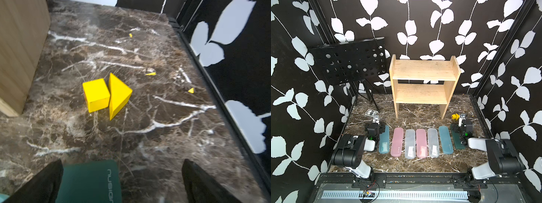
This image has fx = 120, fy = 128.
Along the approach vector, what's the offset from the TCP to the dark green case near [91, 181] (mm)? Format: JSON
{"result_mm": 7}
How far do I need to slide sideways to line up with the dark green case near [91, 181] (mm)? Format: JSON Count right as positive.
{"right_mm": -28}
The dark green case near [91, 181] relative to the end effector axis, up/down, as seen from the wrist camera (mm)? Format: JSON Count up as positive.
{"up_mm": -30}
